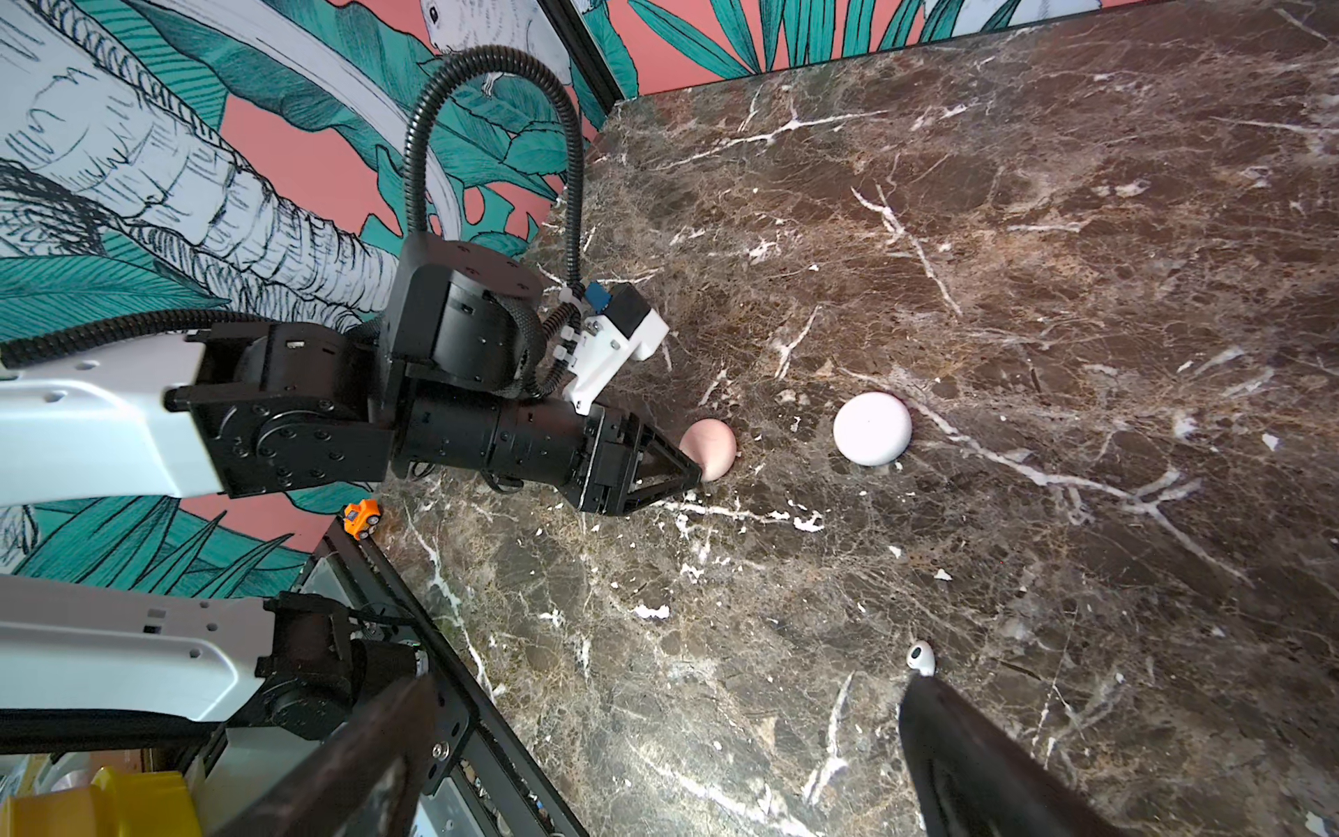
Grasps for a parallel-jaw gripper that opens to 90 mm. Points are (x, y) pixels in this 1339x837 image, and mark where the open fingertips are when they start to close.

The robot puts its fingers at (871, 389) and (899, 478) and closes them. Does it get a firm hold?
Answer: Yes

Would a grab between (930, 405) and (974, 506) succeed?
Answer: No

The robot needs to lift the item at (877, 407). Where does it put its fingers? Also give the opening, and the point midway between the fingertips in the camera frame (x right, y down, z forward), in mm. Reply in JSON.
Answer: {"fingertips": [[824, 449], [927, 418]], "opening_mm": 69, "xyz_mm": [148, 1, 330]}

